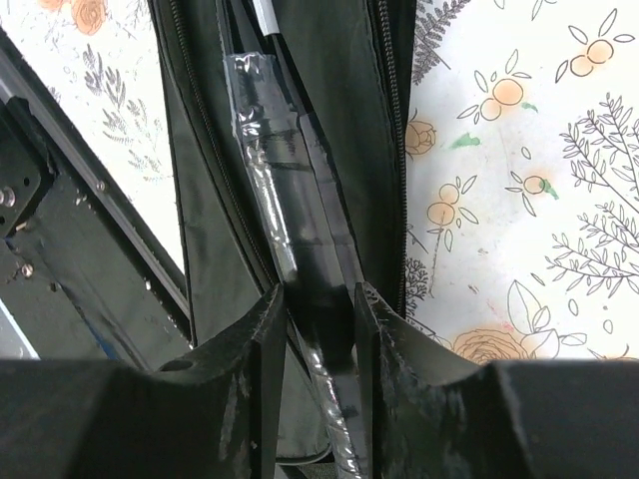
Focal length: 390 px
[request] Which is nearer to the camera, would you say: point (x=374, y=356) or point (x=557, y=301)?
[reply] Point (x=374, y=356)
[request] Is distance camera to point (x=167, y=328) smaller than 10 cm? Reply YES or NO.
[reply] NO
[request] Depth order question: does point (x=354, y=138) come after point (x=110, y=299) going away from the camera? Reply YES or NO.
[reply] NO
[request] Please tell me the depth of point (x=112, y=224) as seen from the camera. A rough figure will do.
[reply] ~26 cm
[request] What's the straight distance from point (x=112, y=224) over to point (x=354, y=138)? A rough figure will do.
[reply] ~17 cm
